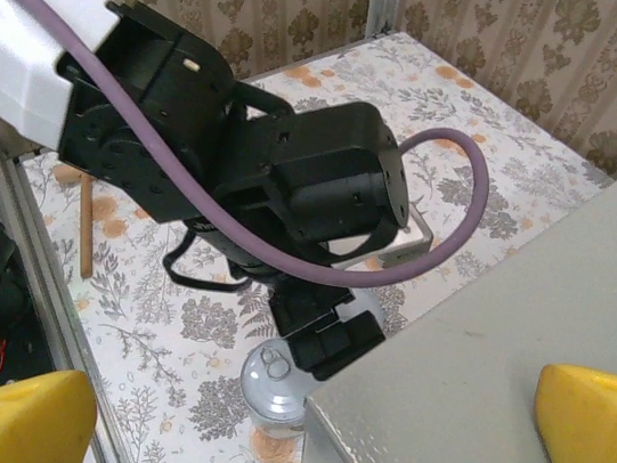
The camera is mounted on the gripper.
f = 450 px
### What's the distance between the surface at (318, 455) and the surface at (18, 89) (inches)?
Roughly 7 inches in a straight line.

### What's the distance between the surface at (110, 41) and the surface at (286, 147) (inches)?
Roughly 4 inches in a straight line.

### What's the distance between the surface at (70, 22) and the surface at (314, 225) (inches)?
Roughly 6 inches in a straight line.

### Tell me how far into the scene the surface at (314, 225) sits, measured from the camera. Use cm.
Estimated at 23 centimetres.

